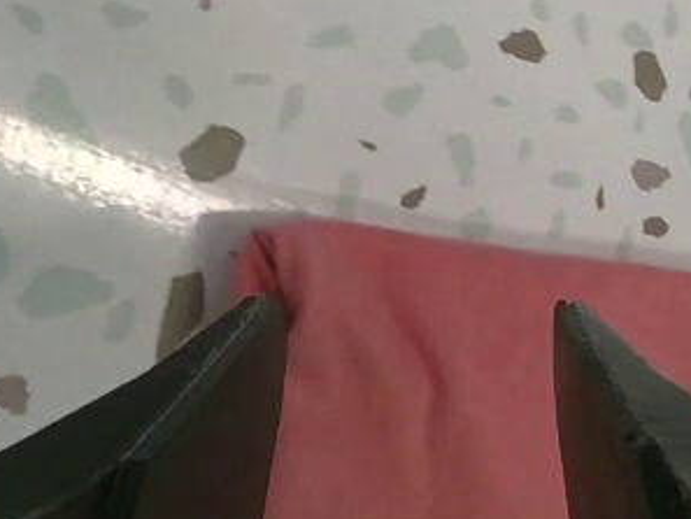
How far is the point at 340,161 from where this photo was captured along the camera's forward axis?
0.277 meters

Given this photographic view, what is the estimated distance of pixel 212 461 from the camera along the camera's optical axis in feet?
0.356

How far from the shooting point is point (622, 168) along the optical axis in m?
0.330

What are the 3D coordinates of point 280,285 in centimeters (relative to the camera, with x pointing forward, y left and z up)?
(25.2, 1.7, -0.6)

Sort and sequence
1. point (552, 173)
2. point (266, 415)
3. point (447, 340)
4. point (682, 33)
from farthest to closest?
1. point (682, 33)
2. point (552, 173)
3. point (447, 340)
4. point (266, 415)

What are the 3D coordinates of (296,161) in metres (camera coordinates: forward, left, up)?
(0.270, 0.014, 0.029)

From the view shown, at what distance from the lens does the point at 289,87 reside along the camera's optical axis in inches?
10.48

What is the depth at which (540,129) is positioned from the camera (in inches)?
12.22

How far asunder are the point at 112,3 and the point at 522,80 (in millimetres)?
137

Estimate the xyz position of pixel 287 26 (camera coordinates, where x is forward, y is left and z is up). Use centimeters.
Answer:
(26.4, 1.7, 6.8)

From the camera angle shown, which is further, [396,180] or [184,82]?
[396,180]

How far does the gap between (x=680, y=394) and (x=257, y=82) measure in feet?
0.608

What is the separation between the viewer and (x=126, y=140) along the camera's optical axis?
247 mm

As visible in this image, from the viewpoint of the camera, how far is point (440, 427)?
11.39 inches

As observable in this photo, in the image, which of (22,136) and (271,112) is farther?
(271,112)

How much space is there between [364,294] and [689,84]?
0.171m

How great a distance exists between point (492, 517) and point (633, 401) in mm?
224

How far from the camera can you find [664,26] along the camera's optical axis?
13.11 inches

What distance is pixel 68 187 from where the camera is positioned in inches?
9.54

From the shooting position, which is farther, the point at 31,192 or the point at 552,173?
the point at 552,173

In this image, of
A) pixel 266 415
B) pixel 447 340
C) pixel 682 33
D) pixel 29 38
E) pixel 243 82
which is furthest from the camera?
pixel 682 33

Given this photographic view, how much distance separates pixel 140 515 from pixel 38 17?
0.592 ft

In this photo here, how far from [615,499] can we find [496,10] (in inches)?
9.17
